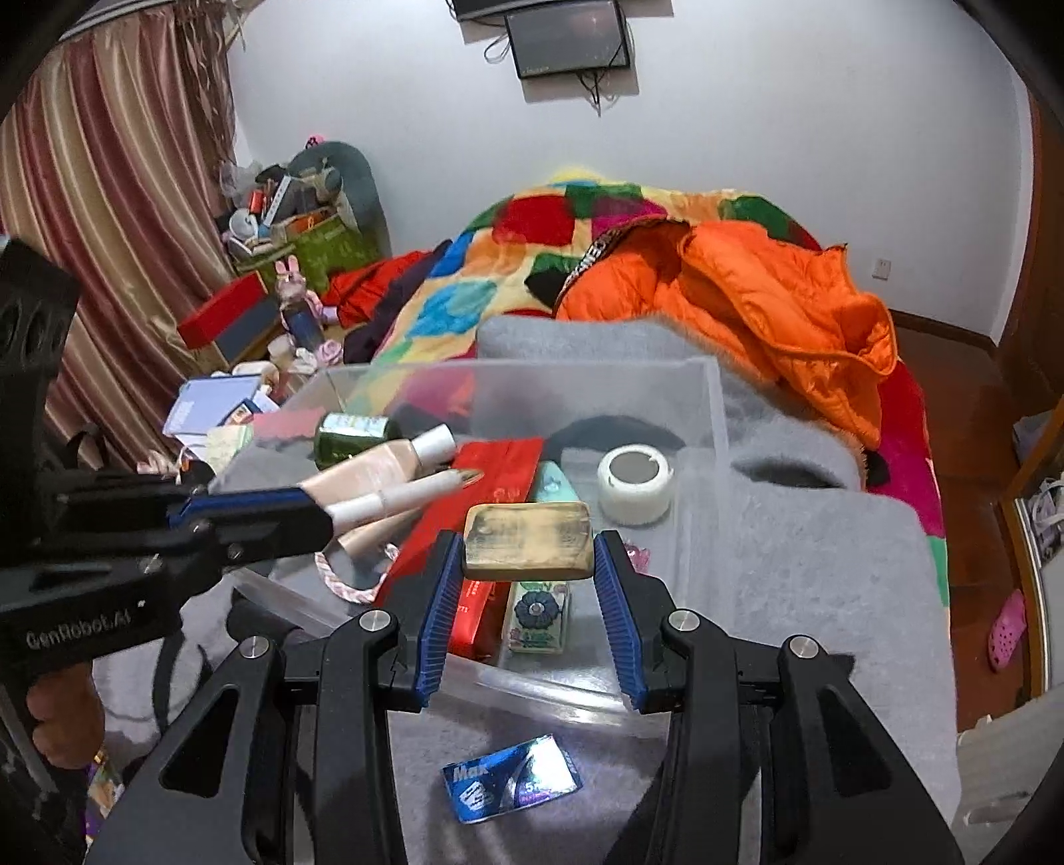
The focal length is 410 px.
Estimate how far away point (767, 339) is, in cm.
28.6
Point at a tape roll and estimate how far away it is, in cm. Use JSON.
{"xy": [636, 483], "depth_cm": 20.3}
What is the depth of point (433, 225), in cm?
163.4
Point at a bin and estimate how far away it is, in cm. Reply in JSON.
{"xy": [712, 400], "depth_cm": 15.9}
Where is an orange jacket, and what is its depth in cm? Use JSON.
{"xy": [745, 313], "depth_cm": 30.1}
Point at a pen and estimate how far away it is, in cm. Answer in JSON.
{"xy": [419, 490], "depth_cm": 15.0}
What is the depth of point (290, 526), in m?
0.118
